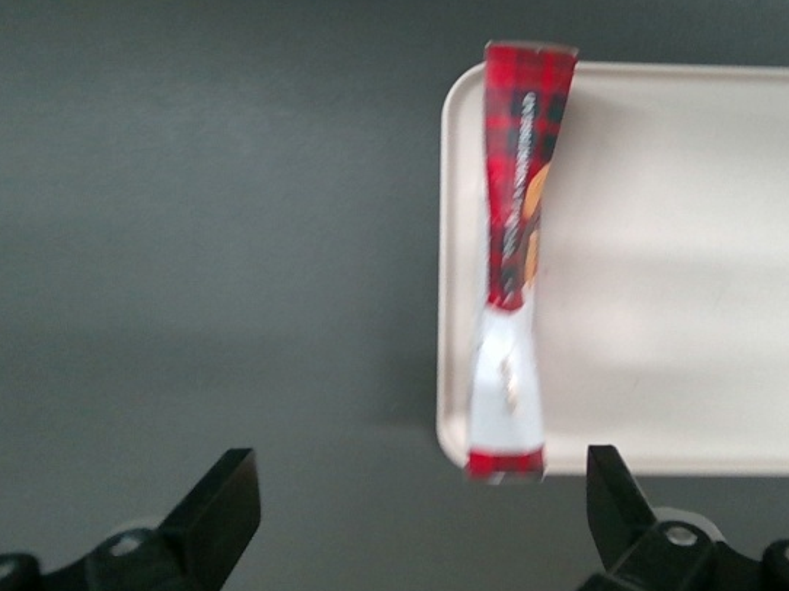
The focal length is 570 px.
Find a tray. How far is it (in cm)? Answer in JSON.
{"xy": [728, 284], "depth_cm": 37.4}
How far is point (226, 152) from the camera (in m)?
0.36
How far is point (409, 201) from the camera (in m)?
0.36
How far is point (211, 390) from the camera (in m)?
0.38
